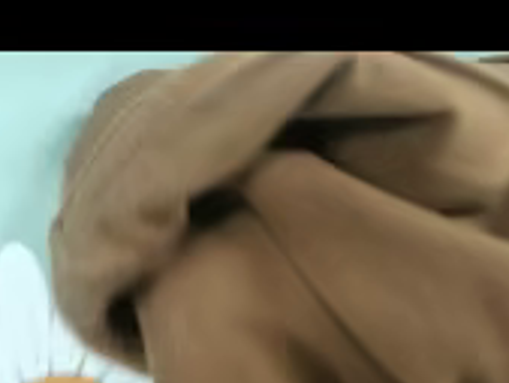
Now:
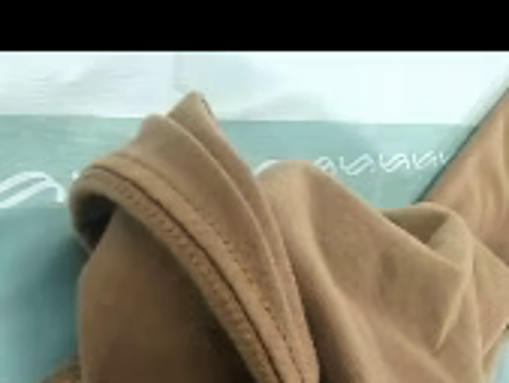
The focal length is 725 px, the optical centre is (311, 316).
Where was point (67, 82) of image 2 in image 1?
out of view
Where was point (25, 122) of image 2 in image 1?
out of view
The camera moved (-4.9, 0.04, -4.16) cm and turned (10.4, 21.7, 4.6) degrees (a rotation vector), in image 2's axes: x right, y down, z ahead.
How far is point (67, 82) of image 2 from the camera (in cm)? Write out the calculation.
In image 1: out of view, so can't triangulate
Depth by eye ≈ 19.2 cm
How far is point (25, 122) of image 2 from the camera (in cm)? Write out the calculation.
In image 1: out of view, so can't triangulate
Depth by eye ≈ 18.5 cm
